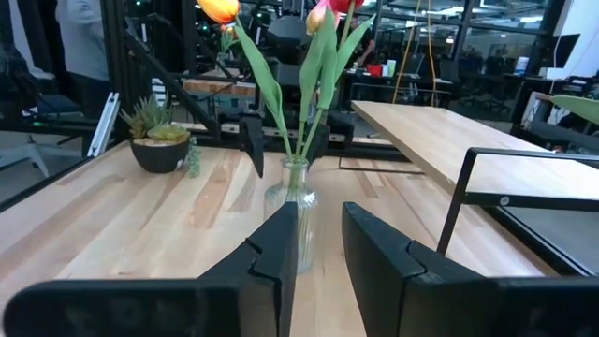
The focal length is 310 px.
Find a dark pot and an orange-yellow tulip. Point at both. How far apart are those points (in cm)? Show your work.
Dark pot: at (161, 159), depth ~ 52.5 cm
Orange-yellow tulip: at (223, 15), depth ~ 30.2 cm
Gap in the image plane ~ 21.3 cm
Depth gap = 52.5 - 30.2 = 22.3 cm
Total distance = sqrt(gap in the image plane**2 + depth gap**2) = sqrt(21.3**2 + 22.3**2) = 30.8 cm
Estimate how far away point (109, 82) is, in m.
0.654
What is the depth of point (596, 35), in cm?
303.4
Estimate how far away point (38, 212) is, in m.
0.395
